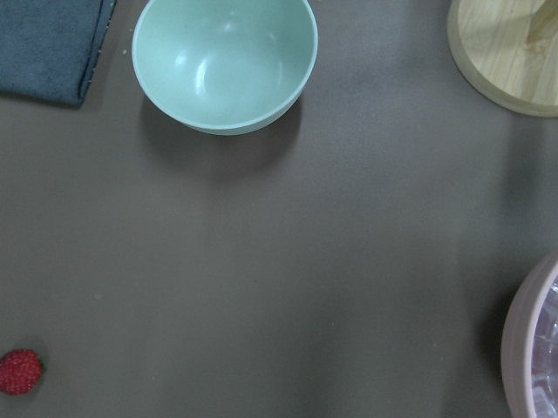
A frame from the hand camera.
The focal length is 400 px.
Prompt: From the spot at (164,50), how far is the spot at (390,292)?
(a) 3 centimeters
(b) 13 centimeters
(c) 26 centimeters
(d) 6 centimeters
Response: c

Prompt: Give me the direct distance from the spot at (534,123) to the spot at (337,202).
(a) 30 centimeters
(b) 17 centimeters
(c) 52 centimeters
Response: b

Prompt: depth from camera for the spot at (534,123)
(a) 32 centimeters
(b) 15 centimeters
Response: a

